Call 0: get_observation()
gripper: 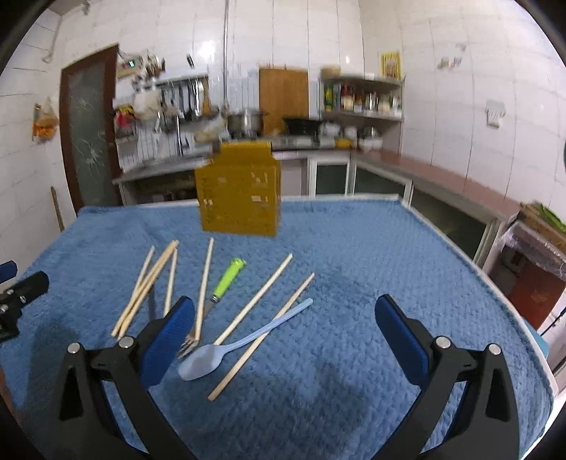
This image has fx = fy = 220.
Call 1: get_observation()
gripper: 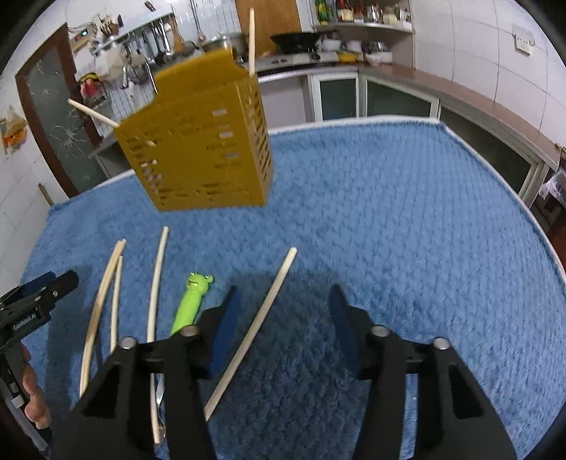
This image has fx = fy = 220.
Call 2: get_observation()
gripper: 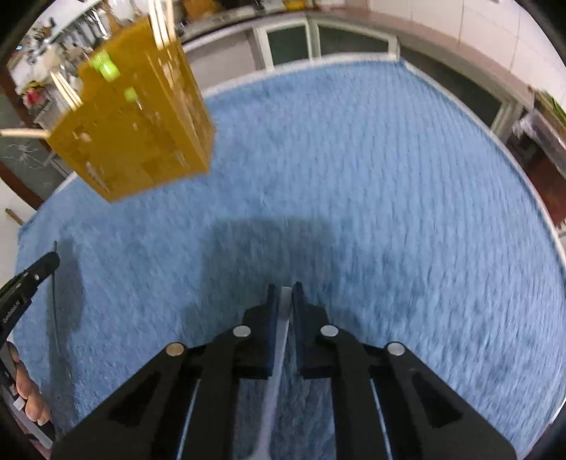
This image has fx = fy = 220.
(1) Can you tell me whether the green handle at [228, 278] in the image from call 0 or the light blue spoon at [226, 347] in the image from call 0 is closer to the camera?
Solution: light blue spoon
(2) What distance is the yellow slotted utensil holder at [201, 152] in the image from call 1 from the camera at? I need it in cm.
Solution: 18.3
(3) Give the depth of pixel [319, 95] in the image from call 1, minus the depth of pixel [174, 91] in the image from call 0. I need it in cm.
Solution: -23.3
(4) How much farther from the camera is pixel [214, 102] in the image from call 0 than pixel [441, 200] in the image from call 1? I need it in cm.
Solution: 119.5
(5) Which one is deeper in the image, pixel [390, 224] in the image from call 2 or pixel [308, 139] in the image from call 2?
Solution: pixel [308, 139] in the image from call 2
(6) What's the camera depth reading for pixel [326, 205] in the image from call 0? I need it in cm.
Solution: 53.0
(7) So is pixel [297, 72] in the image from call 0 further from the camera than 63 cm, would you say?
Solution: Yep
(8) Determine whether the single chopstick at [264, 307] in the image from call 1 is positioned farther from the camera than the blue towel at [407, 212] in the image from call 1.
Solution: Nope
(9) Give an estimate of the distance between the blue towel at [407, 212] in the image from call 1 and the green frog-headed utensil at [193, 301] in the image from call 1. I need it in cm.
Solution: 21.3
